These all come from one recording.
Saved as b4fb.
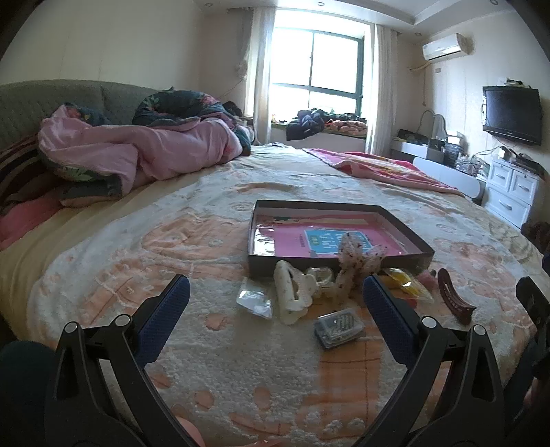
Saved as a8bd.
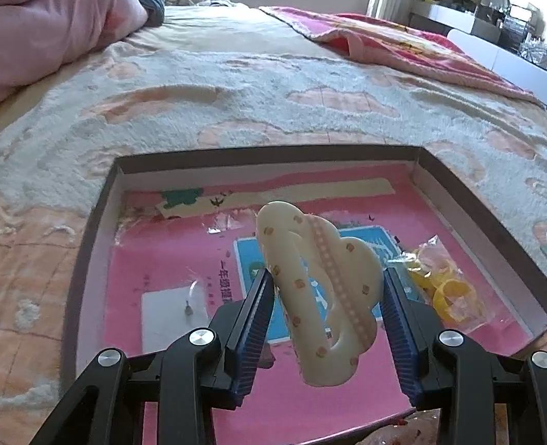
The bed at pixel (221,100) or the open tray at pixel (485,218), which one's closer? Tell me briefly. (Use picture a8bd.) The open tray, it seems.
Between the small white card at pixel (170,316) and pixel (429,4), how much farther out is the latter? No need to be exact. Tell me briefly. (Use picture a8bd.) 182 centimeters farther.
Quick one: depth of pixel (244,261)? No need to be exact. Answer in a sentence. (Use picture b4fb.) Pixel (244,261) sits about 31 centimeters away.
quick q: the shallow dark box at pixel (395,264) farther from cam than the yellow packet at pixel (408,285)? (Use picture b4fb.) yes
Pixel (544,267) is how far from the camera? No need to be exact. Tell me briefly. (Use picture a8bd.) About 22 centimeters.
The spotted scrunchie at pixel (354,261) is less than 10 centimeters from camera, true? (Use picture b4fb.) no
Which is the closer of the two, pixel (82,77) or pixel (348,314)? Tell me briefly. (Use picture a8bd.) Pixel (348,314), by the look of it.
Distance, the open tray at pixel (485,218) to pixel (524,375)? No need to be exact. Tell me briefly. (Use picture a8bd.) roughly 21 centimeters
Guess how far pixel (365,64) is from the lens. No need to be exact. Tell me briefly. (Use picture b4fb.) Estimated at 256 centimeters.
